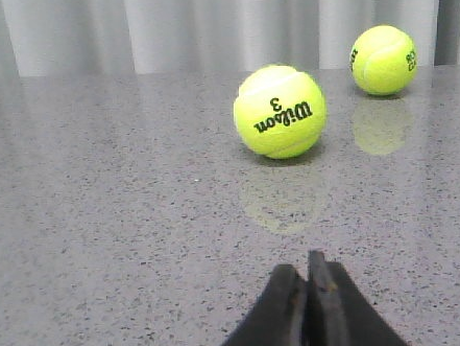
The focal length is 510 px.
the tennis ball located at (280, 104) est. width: 0.06 meters
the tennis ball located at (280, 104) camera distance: 0.35 meters
